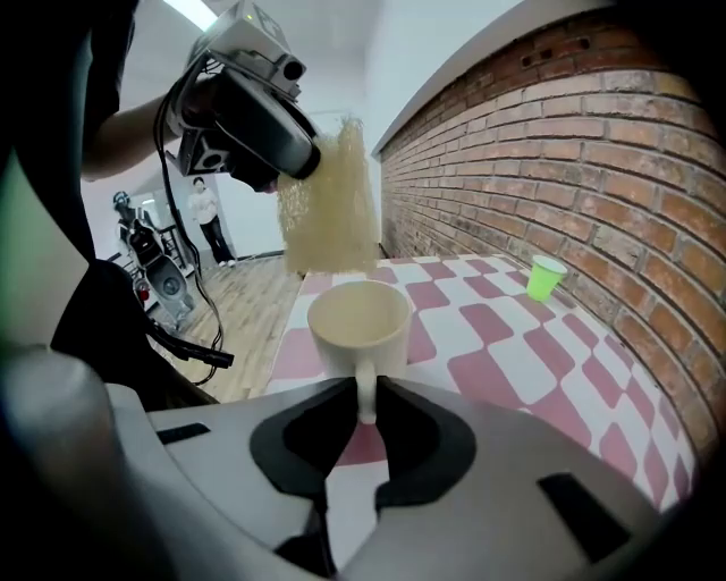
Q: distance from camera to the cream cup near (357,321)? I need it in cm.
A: Close to 17.5 cm.
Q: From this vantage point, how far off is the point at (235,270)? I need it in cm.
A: I'd estimate 240.4 cm.
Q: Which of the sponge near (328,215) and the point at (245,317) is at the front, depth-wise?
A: The sponge near (328,215) is closer to the camera.
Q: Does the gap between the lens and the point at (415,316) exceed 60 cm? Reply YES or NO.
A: NO
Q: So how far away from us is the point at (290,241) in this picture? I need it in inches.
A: Close to 4.3 in.
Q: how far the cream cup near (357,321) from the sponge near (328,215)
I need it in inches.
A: About 4.4 in, straight-line.
